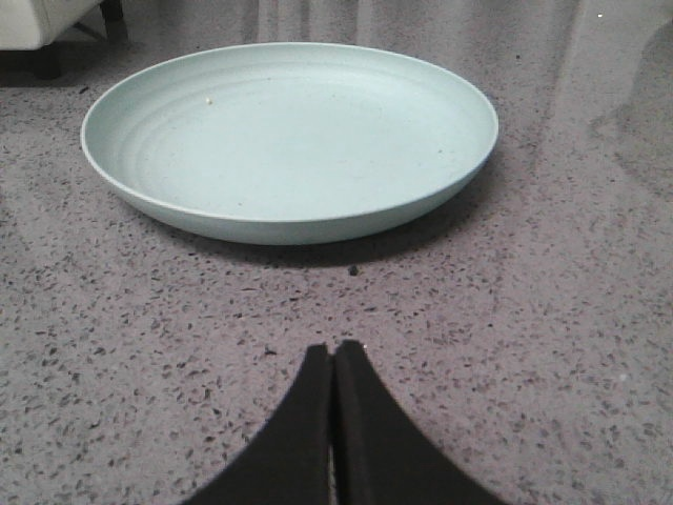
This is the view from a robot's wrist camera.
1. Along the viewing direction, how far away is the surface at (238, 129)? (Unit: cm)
29.2 cm
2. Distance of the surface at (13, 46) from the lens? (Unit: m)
0.324 m
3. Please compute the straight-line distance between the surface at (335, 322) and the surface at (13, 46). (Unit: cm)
28.9 cm
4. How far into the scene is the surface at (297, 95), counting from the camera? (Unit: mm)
330 mm
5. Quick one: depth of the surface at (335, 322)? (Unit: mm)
182 mm
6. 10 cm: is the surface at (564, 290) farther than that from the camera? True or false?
True
